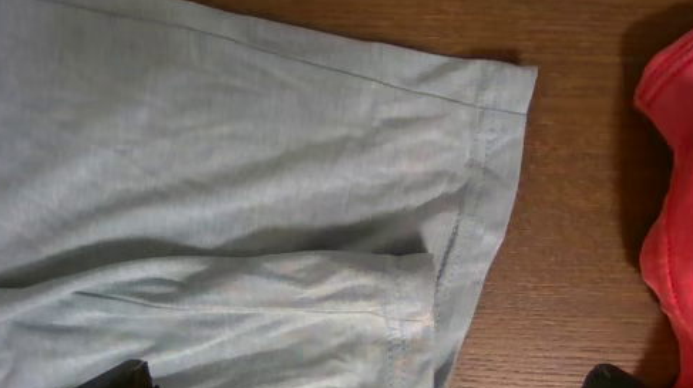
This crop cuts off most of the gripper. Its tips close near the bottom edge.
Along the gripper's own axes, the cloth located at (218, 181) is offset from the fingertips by 67 mm to the left, 0 mm up and 122 mm forward.
